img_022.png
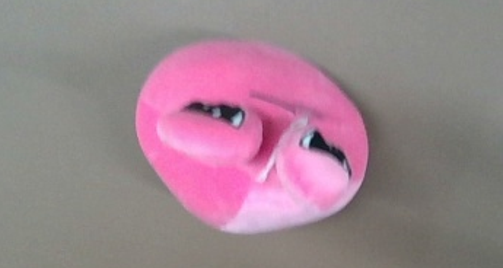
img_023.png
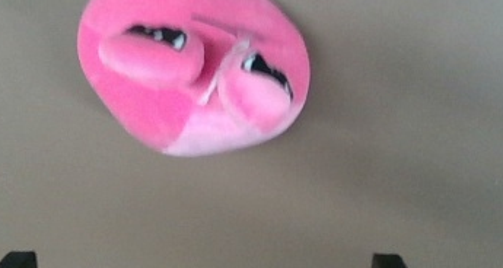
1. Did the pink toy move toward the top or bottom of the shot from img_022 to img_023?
top
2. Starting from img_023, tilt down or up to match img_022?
up
